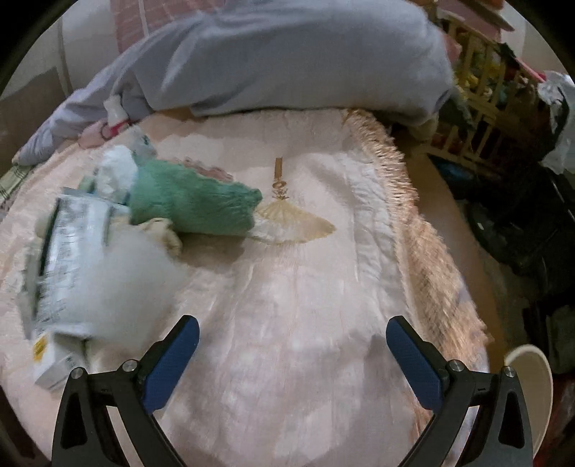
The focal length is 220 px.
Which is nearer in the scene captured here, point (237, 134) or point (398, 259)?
point (398, 259)

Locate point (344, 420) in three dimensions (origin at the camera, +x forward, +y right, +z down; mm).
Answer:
(80, 26, 77)

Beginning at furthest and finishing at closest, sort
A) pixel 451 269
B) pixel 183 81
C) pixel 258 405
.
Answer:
pixel 183 81 → pixel 451 269 → pixel 258 405

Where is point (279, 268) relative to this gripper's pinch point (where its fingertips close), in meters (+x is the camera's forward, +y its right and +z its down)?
(0.002, -0.007, -0.028)

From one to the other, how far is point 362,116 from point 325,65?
73 mm

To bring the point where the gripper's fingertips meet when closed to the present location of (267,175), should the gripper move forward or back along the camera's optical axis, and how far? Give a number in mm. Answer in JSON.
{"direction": "forward", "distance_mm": 54}

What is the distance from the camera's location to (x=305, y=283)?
12.5cm

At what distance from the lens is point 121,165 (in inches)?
6.37

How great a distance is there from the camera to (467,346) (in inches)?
3.15

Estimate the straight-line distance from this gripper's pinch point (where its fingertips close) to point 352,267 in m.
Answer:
0.047

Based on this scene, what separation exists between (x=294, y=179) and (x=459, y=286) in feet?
0.476

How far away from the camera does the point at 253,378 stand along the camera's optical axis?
0.092 m

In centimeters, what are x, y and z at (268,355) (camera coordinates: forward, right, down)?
(10.0, -1.0, 4.9)

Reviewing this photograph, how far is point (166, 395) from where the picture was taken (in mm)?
64

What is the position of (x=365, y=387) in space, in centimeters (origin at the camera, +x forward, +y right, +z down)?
(8.9, 3.7, 6.4)

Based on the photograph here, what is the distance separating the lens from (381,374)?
9.2 centimetres

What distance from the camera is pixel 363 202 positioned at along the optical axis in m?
0.151

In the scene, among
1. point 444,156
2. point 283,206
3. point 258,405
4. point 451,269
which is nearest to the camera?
point 258,405

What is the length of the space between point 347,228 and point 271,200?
61 mm

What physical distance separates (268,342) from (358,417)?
0.194 feet

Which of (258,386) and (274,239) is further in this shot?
(274,239)

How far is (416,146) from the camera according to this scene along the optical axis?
23.6 centimetres

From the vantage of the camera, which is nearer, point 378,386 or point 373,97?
point 378,386

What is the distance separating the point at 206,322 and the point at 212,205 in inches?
2.66

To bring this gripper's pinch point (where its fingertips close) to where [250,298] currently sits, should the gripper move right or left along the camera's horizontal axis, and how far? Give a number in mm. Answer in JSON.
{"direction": "left", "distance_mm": 23}

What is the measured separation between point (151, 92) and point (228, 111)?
0.167 m

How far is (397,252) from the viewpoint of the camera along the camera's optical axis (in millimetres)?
130
